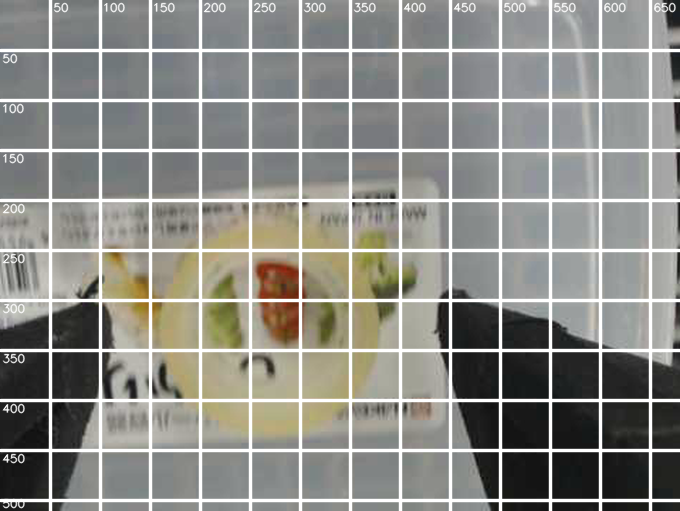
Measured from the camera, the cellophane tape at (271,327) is 7 inches away.
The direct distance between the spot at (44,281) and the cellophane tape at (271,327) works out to 2 inches.
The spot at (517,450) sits 5 inches from the camera.
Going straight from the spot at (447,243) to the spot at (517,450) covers 2 inches.
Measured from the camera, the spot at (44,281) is 7 inches away.
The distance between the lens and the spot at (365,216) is 7 inches.
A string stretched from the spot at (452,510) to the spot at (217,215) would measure 3 inches.
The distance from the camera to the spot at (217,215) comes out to 7 inches.
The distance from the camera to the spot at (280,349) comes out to 7 inches.
